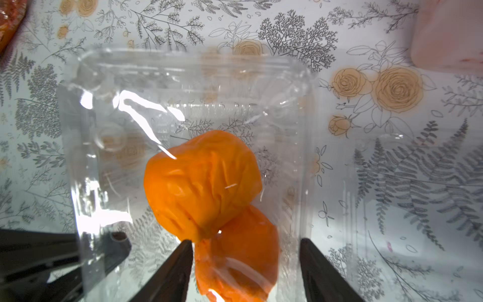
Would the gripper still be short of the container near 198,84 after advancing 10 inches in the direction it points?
nope

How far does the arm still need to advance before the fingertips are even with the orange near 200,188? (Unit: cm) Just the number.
2.6

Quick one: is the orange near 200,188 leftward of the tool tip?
yep

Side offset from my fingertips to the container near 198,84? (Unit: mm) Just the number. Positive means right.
-54

